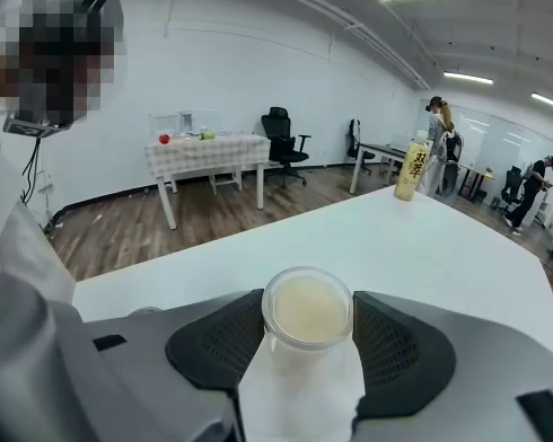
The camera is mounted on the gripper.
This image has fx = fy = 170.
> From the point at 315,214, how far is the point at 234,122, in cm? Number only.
244.0
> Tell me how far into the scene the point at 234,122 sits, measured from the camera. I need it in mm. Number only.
2211
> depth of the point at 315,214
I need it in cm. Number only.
32.3
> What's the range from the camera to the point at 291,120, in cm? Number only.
252.7
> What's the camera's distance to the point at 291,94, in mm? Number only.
2277
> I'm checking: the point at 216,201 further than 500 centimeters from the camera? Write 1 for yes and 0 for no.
0
